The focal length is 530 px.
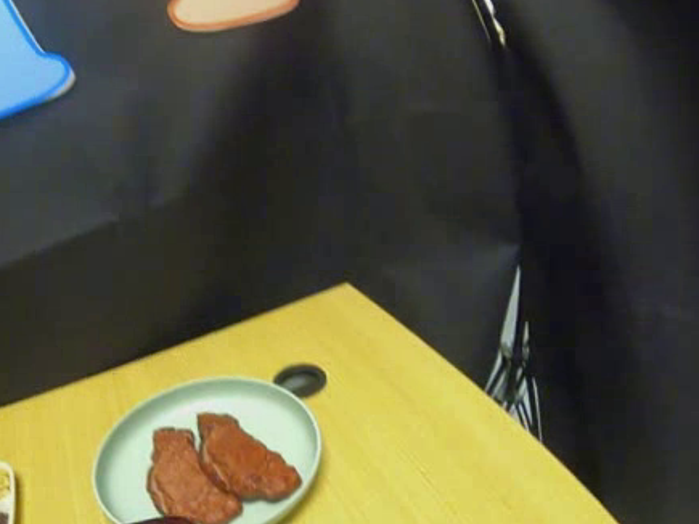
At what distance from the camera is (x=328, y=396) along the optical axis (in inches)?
19.89

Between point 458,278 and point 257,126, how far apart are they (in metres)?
0.386

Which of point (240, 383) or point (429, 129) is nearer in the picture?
point (240, 383)

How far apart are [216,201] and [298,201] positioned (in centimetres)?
10.5

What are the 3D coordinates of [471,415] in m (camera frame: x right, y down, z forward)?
(0.127, 0.150, 0.466)

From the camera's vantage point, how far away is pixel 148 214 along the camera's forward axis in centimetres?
54.3

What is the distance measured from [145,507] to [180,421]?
110mm

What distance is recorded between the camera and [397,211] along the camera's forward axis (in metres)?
0.708

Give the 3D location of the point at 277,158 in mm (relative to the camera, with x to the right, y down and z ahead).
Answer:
(-78, -138, 606)

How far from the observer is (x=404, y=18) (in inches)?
25.36

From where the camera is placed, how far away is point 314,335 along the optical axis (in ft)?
1.985

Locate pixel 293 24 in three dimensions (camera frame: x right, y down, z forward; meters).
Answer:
(-0.031, -0.324, 0.577)

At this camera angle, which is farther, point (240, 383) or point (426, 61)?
point (426, 61)

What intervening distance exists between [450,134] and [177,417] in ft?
1.815

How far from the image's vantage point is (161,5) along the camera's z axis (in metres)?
0.496

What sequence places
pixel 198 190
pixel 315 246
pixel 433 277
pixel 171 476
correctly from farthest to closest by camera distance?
1. pixel 433 277
2. pixel 315 246
3. pixel 198 190
4. pixel 171 476

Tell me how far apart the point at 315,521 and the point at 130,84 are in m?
0.513

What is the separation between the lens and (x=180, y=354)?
1.936ft

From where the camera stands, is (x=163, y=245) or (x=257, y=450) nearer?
(x=257, y=450)

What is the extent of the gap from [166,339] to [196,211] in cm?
18.4

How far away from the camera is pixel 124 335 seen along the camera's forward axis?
0.564 meters

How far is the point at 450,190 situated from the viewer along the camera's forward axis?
0.736 metres

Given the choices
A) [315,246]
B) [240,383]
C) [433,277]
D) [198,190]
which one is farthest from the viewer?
[433,277]
